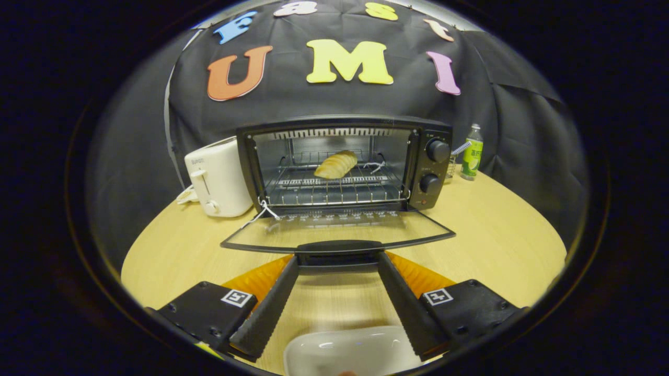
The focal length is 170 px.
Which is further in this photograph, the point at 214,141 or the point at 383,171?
the point at 214,141

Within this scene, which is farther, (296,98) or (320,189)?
(296,98)

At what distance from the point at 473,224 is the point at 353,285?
0.265 m

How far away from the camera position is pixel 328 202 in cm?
28.5

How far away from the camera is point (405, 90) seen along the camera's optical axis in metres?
0.525

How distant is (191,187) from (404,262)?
608 millimetres

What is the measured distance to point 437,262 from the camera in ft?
0.637

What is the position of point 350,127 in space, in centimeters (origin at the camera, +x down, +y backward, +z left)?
(-10.2, -20.9, -1.6)

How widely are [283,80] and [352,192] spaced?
1.857ft

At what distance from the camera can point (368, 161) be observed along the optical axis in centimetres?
42.8

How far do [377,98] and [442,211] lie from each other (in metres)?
0.517

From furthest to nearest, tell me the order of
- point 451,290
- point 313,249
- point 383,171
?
point 383,171 → point 313,249 → point 451,290

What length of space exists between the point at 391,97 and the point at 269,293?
72.0cm

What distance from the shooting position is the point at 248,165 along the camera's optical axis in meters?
0.221

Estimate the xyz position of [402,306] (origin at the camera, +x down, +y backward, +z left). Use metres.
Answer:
(0.079, -0.078, -0.039)

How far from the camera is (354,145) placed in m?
0.433

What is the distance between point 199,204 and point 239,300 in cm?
44.2

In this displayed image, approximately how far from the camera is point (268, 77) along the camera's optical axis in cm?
46.1

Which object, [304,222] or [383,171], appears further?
[383,171]

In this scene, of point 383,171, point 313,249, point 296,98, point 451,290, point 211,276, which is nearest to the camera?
point 451,290

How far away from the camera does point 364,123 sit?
20.6 centimetres

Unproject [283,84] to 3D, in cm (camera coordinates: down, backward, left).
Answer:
(-47.0, -48.6, 20.6)

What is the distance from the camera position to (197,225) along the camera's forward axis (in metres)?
0.277
